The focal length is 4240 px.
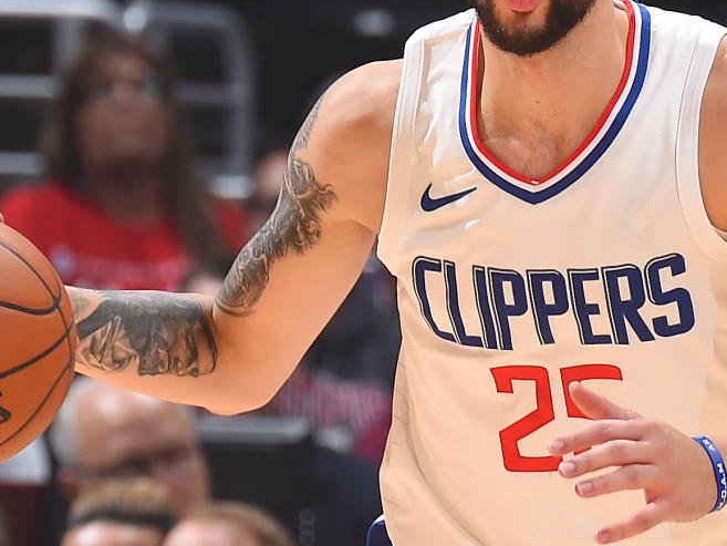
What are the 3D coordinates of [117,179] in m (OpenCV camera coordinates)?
(-0.89, -0.34, 15.38)

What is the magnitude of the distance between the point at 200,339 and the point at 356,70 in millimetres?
585

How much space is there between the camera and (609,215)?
6.86m

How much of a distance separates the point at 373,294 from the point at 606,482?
9701 mm

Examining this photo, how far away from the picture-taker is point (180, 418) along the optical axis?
12629 millimetres

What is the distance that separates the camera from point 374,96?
736cm

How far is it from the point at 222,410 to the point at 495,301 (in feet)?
3.34

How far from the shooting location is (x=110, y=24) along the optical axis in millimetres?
15796

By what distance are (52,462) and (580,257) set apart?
6377mm

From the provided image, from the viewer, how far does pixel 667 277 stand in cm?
683

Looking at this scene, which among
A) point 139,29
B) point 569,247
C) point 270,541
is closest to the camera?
point 569,247

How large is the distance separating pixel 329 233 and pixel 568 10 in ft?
2.88

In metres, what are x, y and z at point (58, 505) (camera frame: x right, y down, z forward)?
(-0.92, 0.70, 12.80)

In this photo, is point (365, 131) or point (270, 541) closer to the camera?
point (365, 131)

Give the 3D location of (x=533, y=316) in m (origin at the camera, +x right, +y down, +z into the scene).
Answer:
(0.28, 0.07, 6.90)

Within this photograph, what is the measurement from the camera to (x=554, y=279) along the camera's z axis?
687cm

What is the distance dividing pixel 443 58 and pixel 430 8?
9935mm

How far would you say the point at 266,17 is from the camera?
17.8 metres

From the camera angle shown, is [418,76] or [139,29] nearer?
[418,76]

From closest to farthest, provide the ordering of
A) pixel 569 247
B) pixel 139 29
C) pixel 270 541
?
1. pixel 569 247
2. pixel 270 541
3. pixel 139 29

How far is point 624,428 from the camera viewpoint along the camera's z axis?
583cm

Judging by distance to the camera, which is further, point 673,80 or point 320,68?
point 320,68

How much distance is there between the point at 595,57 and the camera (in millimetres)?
7040
